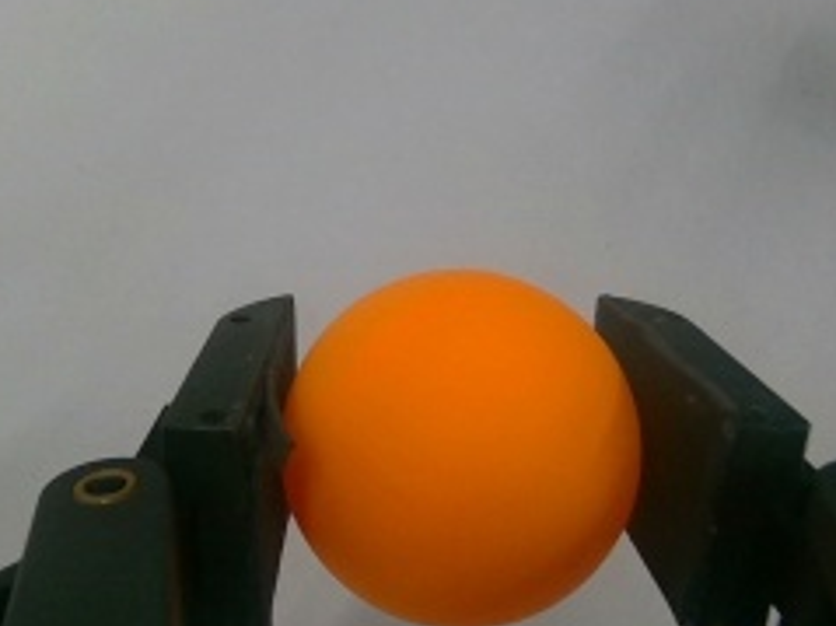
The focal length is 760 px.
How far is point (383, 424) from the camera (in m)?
0.08
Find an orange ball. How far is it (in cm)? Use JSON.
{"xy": [463, 470], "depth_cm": 7.8}
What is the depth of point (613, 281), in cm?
19.2
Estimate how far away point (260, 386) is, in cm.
8.6
